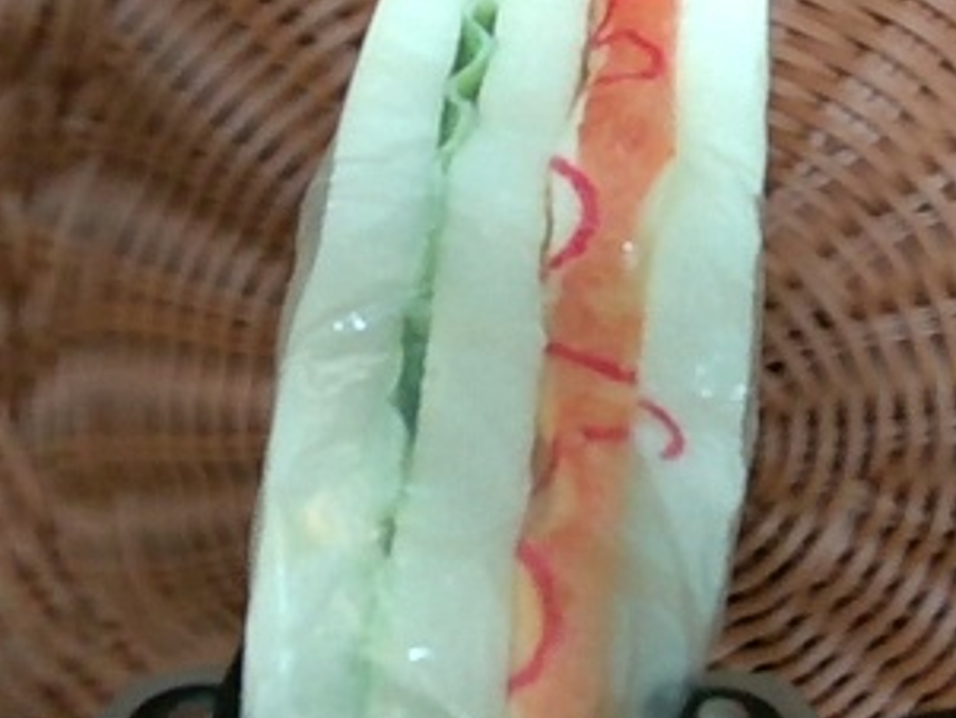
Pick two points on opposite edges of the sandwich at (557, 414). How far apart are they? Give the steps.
Actual size ~ 4.9 cm
Opposite edges: (279, 376), (751, 442)
Size in the image = sqrt((751 - 279)**2 + (442 - 376)**2) = 477 px
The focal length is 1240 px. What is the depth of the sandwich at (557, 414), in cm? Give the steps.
Depth = focal length * actual size / size in the image = 1240 * 4.9 / 477 = 12.7 cm
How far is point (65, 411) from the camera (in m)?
0.22
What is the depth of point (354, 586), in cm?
11.5
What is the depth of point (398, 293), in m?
0.13
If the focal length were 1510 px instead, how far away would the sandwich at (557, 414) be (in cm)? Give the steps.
Depth = focal length * actual size / size in the image = 1510 * 4.9 / 477 = 15.5 cm
